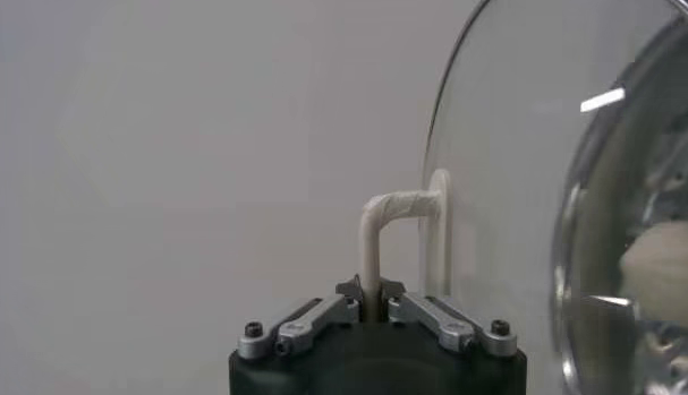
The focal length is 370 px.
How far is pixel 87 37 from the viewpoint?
22.76 inches

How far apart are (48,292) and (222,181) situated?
288mm

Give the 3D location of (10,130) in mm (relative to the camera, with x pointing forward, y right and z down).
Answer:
(550, -494, -99)

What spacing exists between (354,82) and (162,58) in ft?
0.991

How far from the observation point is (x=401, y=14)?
2.045 ft

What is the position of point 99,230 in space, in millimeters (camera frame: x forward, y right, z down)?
(540, -356, 48)

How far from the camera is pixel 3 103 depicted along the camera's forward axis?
55.4 centimetres

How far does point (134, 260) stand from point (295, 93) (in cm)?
34.4

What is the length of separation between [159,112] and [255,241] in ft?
0.814

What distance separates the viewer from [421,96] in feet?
1.933

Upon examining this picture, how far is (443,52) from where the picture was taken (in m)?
0.604

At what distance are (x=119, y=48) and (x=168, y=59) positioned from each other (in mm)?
77

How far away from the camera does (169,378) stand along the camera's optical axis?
1.694 feet

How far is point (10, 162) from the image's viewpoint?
0.545 meters

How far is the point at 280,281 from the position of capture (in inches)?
21.17

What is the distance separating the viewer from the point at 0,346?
513mm

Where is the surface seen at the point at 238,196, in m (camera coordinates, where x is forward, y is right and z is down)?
(0.554, -0.157, -0.002)

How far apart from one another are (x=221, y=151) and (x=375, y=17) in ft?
1.103
